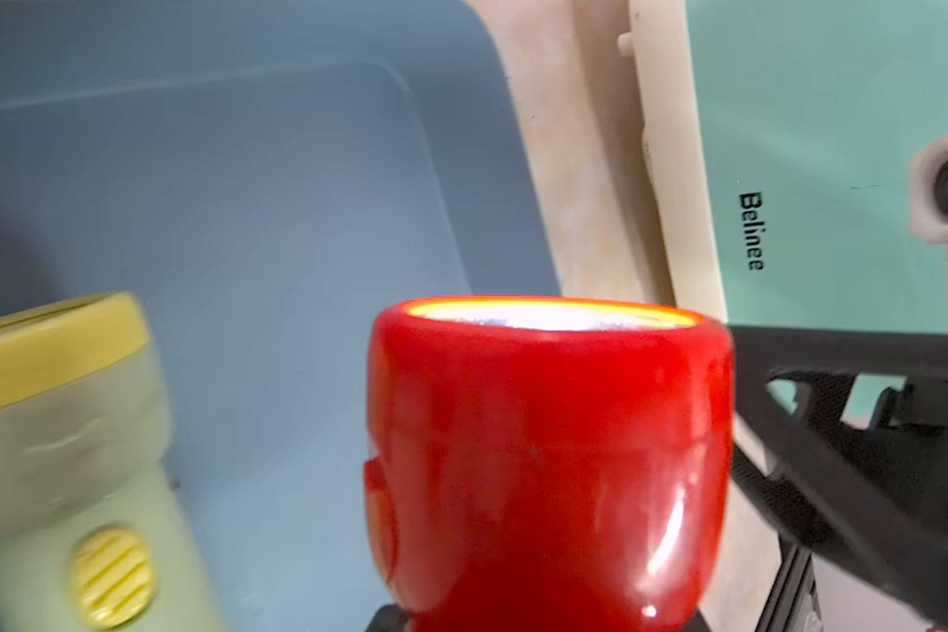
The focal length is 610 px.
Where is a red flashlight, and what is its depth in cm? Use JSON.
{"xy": [550, 453], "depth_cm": 6.3}
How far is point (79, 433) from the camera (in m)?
0.113
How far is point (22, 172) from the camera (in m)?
0.140
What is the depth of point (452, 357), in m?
0.064
